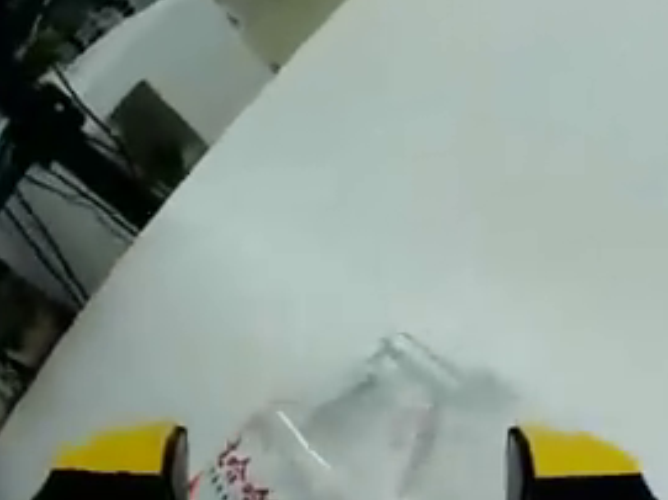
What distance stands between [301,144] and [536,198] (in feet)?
0.649

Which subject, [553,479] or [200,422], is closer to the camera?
[553,479]

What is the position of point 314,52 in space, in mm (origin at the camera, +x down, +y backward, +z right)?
(-186, -467, -19)

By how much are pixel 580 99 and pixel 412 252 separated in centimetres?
11.3

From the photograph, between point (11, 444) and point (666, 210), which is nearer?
point (666, 210)

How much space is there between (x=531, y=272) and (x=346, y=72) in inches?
10.33

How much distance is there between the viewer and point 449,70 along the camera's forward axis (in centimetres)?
31.2

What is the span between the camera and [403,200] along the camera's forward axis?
0.869 ft

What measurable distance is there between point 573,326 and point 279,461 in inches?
4.25

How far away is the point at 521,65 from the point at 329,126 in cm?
14.3

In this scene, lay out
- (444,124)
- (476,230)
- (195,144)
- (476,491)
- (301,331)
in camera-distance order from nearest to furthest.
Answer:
(476,491) < (476,230) < (301,331) < (444,124) < (195,144)

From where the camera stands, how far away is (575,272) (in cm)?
18.0

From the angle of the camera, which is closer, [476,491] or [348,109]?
[476,491]

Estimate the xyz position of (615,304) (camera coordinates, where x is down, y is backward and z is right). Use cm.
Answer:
(2.1, -16.2, 9.8)

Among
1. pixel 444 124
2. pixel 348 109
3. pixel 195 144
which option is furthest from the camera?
pixel 195 144

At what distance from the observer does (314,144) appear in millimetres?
357

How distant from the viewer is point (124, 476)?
0.269ft

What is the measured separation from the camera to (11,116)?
1.417ft

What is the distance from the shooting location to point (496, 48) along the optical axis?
0.974 ft

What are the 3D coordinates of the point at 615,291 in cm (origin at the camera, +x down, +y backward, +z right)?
(1.7, -16.5, 9.9)

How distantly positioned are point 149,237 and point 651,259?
38.6 cm

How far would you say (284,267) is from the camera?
29.1cm

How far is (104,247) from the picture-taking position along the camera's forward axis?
1.603 metres
